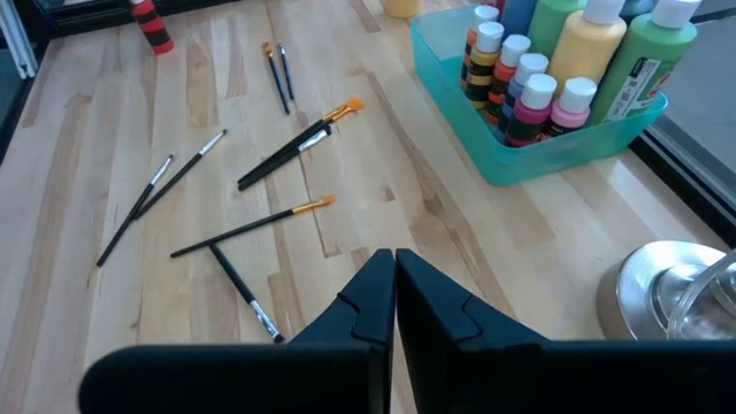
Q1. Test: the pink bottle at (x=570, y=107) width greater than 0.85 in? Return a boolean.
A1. True

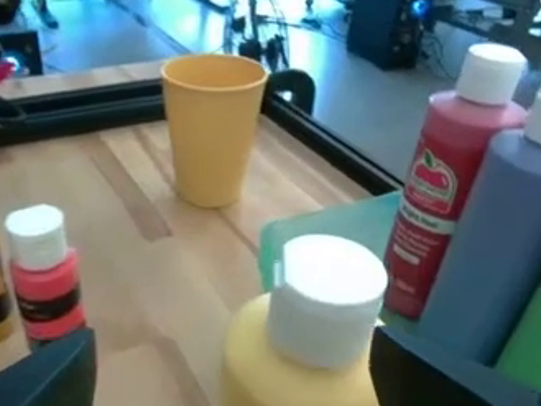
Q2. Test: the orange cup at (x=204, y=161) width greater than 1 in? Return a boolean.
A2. True

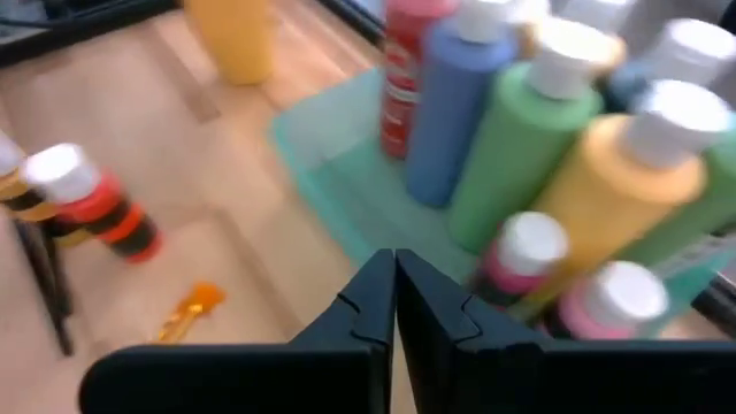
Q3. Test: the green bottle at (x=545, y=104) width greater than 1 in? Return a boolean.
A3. True

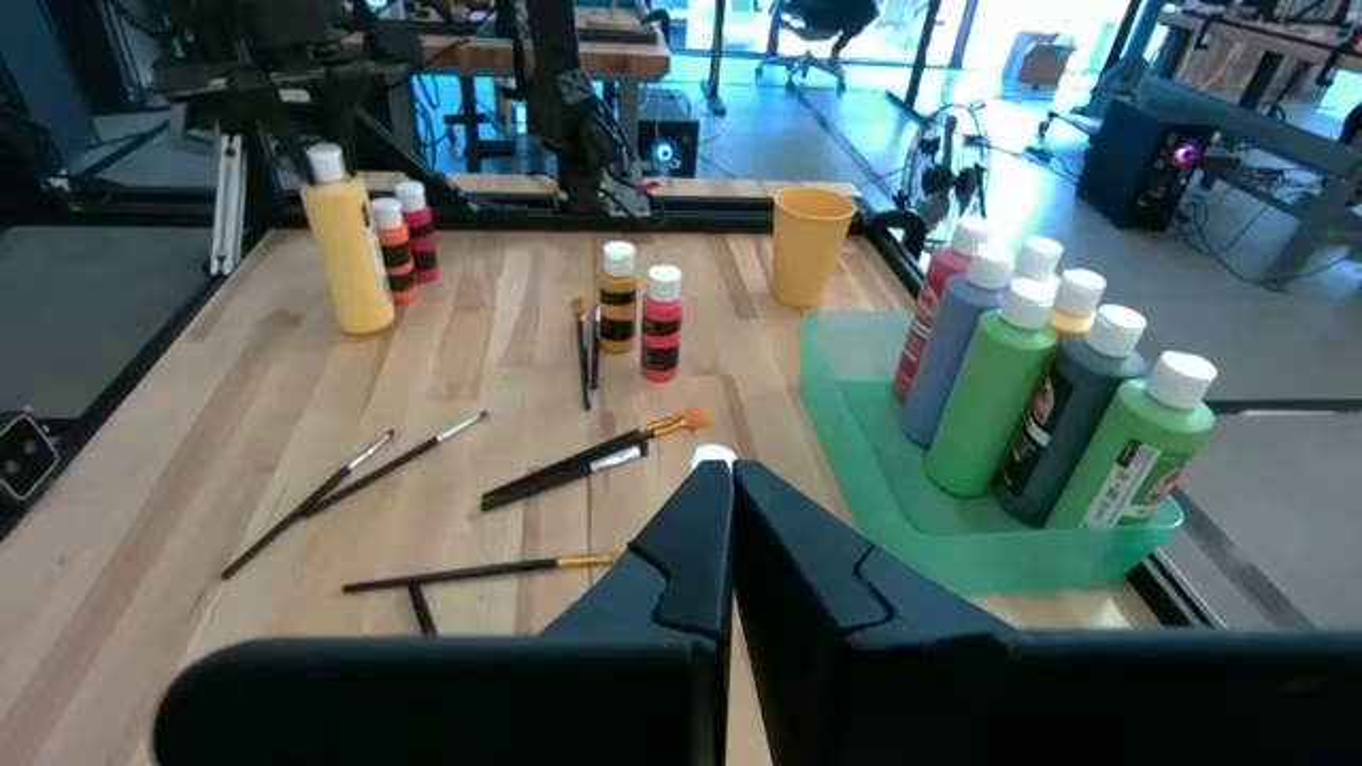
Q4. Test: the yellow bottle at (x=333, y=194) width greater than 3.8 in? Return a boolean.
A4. False

